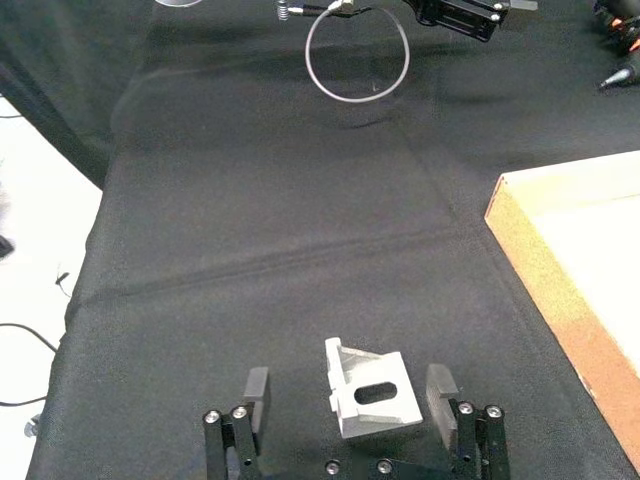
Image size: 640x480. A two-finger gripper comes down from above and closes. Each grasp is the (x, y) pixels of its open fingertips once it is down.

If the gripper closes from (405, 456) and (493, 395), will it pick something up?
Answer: No

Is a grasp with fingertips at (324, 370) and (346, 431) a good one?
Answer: No

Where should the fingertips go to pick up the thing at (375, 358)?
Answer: [[344, 339], [372, 456]]

